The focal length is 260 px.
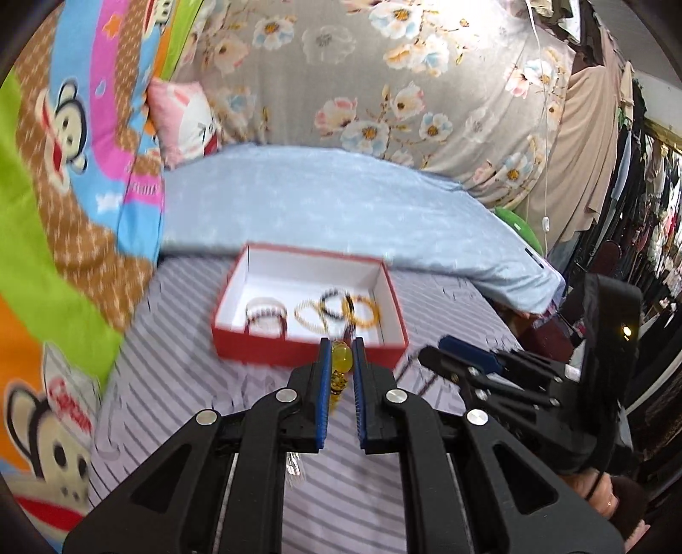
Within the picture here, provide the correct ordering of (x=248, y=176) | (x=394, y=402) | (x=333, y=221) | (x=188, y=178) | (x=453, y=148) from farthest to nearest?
(x=453, y=148) → (x=248, y=176) → (x=188, y=178) → (x=333, y=221) → (x=394, y=402)

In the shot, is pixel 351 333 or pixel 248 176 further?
pixel 248 176

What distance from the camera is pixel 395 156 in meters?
1.18

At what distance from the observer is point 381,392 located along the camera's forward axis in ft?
0.27

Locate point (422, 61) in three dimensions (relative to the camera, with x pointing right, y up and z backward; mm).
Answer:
(349, 929, -805)

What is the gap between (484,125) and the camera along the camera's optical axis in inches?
39.12

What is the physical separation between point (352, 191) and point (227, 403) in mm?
700

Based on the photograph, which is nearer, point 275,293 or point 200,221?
point 275,293

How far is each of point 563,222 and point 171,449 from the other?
1681 millimetres

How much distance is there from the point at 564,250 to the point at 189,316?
1.74 m

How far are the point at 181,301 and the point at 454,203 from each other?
1.07m

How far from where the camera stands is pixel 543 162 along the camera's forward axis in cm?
96.8

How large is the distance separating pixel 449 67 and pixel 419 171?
1.845 ft

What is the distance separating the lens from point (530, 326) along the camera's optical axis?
84.5 centimetres

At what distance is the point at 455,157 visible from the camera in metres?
1.13

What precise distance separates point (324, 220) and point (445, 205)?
62.3cm

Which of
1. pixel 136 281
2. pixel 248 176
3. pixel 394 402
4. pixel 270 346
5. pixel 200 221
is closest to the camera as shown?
pixel 394 402

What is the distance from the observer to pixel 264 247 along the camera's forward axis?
40.7 cm

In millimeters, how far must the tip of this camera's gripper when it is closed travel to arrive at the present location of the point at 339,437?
183

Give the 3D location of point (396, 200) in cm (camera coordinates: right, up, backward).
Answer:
(18.3, 25.2, -83.3)

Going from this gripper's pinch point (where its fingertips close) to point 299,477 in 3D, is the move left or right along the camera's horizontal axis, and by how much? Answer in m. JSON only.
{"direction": "left", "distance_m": 0.041}

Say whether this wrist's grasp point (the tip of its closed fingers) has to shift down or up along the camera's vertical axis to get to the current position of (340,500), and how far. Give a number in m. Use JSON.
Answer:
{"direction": "down", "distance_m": 0.186}

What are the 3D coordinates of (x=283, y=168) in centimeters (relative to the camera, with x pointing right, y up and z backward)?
(-20.3, 38.1, -85.7)

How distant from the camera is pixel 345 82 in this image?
87.7 centimetres

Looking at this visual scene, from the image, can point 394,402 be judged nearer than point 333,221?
Yes

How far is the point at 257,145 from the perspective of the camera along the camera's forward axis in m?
1.02

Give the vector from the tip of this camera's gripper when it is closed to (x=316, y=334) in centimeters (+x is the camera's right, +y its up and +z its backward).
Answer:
(-3.5, -4.7, -23.1)
